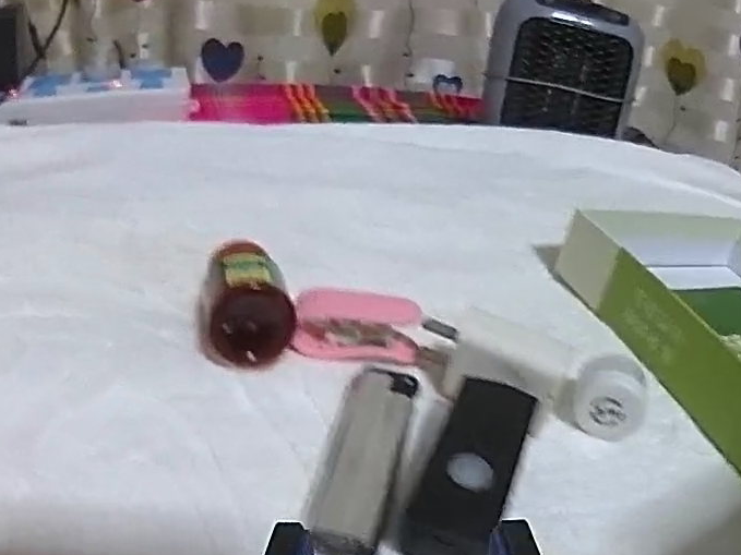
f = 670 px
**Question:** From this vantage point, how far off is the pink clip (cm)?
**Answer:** 24.3 cm.

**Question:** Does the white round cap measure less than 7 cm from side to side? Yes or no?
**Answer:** Yes.

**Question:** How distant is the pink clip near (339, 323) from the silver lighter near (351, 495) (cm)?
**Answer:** 7.6 cm.

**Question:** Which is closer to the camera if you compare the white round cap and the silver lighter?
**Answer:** The silver lighter.

